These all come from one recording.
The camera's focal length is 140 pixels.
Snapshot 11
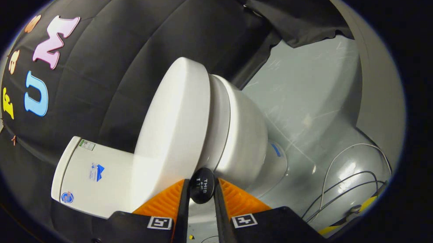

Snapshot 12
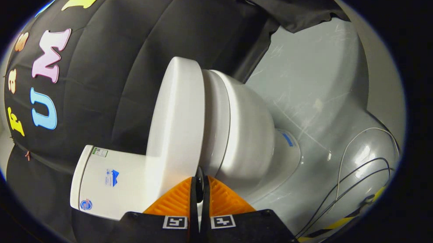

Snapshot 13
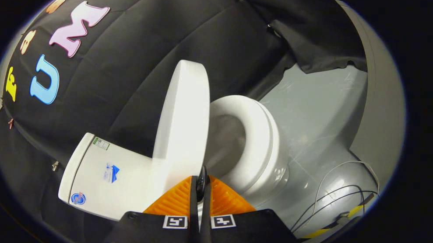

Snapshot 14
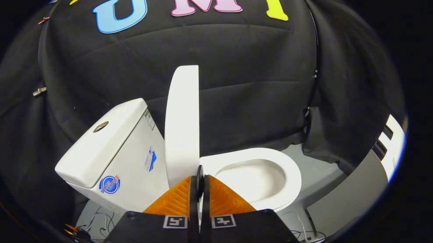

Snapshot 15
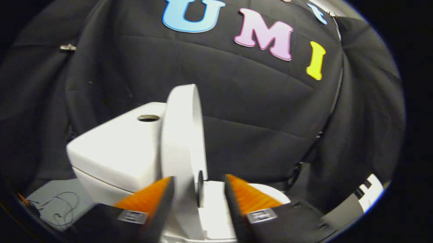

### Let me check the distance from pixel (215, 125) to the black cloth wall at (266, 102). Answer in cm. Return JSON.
{"value_cm": 34}

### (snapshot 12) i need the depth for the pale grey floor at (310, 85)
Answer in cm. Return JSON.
{"value_cm": 61}

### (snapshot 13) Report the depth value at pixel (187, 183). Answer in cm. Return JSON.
{"value_cm": 12}

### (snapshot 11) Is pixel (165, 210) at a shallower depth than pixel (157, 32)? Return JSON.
{"value": true}

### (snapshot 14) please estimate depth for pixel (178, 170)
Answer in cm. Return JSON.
{"value_cm": 13}

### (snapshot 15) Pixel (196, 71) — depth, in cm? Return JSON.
{"value_cm": 67}

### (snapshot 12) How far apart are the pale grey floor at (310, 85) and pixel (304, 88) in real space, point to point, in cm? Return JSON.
{"value_cm": 4}

